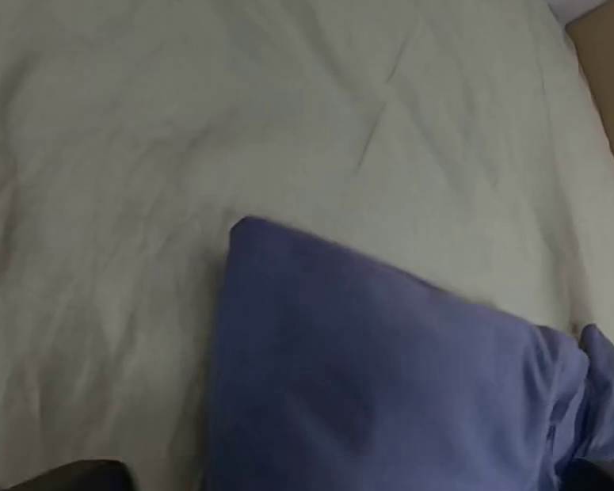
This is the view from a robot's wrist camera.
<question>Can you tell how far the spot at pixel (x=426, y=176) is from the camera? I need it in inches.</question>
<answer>around 10.4 inches</answer>
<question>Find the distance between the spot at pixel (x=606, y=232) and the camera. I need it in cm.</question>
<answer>around 52.0 centimeters</answer>
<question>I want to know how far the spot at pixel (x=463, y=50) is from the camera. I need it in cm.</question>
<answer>around 37.7 centimeters</answer>
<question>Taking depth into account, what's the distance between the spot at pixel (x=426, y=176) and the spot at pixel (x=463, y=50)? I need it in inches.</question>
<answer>around 7.7 inches</answer>
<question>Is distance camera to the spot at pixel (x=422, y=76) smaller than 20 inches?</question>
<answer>yes</answer>
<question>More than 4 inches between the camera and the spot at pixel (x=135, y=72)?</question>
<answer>yes</answer>
